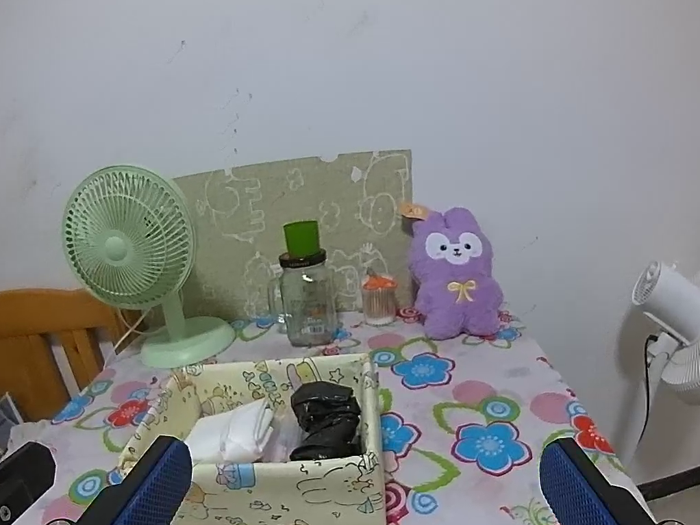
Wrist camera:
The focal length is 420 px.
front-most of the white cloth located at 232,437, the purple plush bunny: the white cloth
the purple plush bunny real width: 11.9 centimetres
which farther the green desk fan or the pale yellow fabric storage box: the green desk fan
